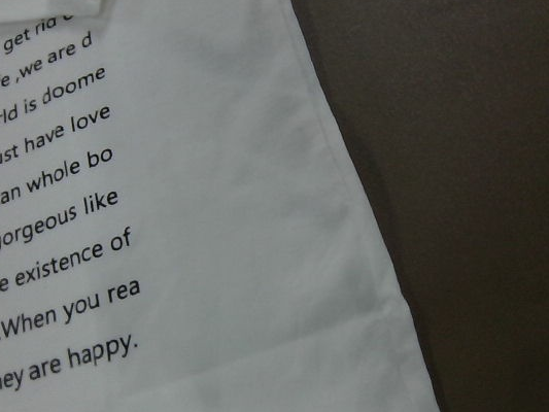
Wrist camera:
quick q: point column 147, row 275 under 500 millimetres from the cam? Yes.
Does point column 304, row 161 fall at a range of less than 90 millimetres from the camera? No.
Of the two, point column 528, row 21 and point column 47, row 138, which is closest to the camera? point column 528, row 21
I'm checking: point column 228, row 212 further than 140 millimetres from the camera? Yes.
